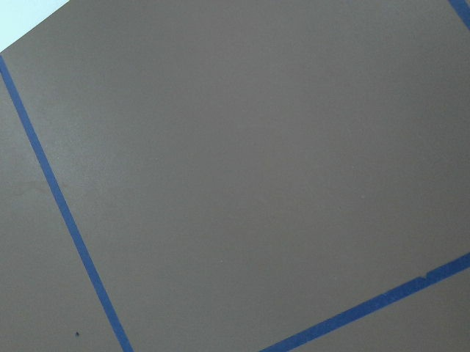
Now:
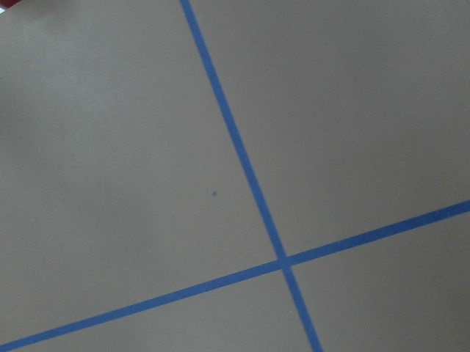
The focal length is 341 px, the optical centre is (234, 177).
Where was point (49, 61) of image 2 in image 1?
out of view
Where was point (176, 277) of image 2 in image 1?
out of view
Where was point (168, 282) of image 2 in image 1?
out of view
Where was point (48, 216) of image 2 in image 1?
out of view
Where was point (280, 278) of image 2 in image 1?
out of view
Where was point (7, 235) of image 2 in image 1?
out of view
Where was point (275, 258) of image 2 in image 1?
out of view
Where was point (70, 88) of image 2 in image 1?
out of view
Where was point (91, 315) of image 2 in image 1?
out of view
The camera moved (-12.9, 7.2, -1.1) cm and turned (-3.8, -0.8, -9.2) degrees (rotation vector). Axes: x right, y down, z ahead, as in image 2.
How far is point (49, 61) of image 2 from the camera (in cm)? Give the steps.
Match in image 1: out of view, so can't triangulate
Depth by eye ≈ 40.8 cm
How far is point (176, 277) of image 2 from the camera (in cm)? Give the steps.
Match in image 1: out of view, so can't triangulate
Depth by eye ≈ 36.9 cm
